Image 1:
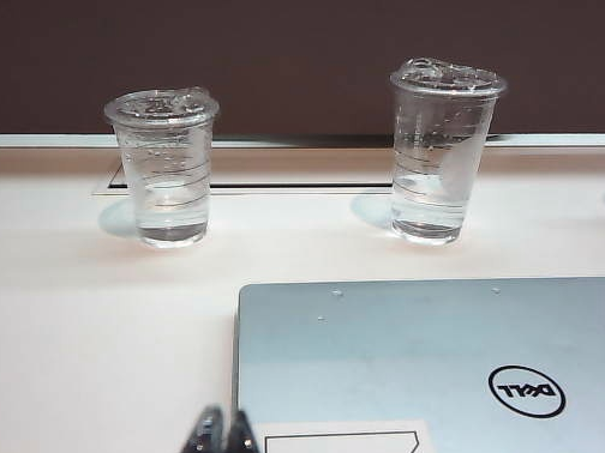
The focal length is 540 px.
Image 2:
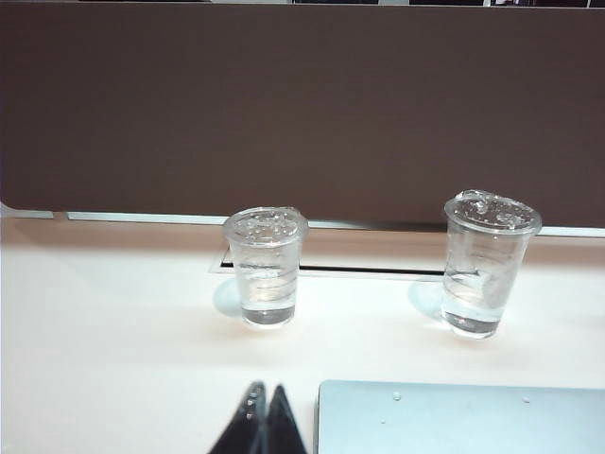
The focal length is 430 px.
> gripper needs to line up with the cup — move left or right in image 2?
Right.
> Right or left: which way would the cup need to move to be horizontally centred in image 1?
Right.
